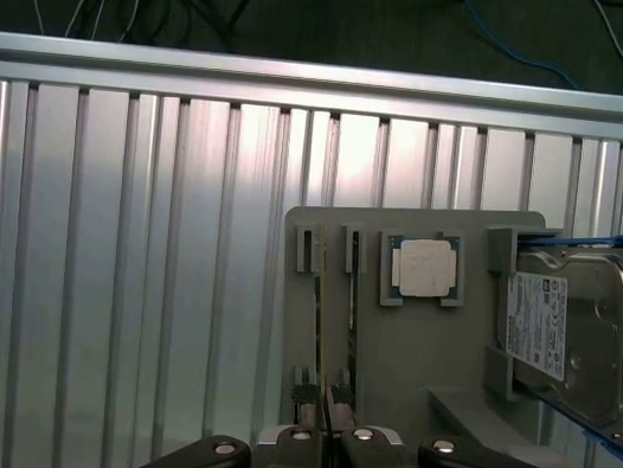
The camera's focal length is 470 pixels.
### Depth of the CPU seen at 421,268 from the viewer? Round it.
35 cm

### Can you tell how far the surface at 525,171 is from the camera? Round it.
38 cm

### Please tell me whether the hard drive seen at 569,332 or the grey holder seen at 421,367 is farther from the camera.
the grey holder

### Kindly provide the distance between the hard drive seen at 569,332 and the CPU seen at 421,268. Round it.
11 cm

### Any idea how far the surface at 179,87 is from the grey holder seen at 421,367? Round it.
29 cm

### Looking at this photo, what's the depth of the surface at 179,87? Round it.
37 cm

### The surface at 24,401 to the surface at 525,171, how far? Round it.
44 cm

